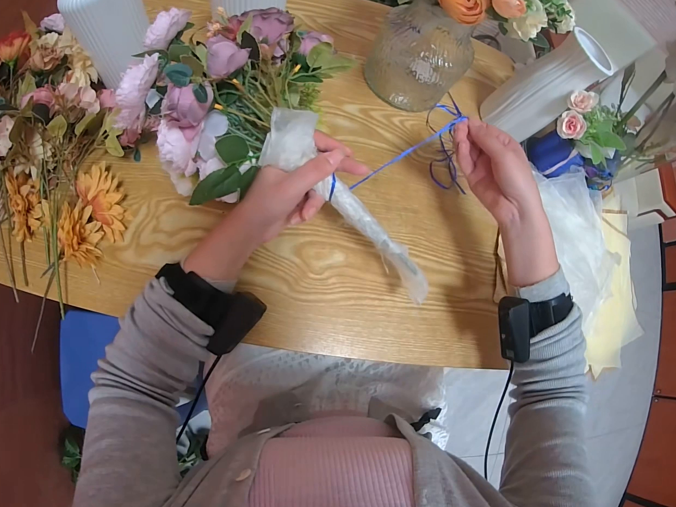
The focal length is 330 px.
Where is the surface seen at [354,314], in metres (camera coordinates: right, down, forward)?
(0.019, 0.071, 0.383)

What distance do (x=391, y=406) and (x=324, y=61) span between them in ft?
1.558

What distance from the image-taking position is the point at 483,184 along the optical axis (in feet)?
1.088

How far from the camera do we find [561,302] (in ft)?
0.949

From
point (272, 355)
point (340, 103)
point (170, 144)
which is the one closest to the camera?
point (170, 144)

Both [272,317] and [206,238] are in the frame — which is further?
[272,317]

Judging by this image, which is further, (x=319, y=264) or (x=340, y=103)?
(x=340, y=103)

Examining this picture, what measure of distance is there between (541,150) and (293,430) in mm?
558

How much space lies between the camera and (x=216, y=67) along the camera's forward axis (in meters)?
0.215

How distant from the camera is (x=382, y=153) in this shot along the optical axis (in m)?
0.430

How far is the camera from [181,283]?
29.2 cm

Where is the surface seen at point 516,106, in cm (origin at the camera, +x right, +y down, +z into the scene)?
(25.8, -21.8, 40.0)

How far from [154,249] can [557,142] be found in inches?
23.64

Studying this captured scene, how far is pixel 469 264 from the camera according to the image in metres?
0.427

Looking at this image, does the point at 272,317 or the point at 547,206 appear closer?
the point at 272,317

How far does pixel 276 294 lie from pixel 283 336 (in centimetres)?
4.9

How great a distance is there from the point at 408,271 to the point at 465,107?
12.60 inches

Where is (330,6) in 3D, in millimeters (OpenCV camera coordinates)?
(-11, -438, 472)

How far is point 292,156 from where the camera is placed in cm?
29.4

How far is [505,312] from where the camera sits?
0.296m

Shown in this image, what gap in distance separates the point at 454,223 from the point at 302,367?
0.321m

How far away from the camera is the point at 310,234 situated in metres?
0.392

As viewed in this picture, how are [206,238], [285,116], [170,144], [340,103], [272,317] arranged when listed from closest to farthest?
1. [170,144]
2. [285,116]
3. [206,238]
4. [272,317]
5. [340,103]
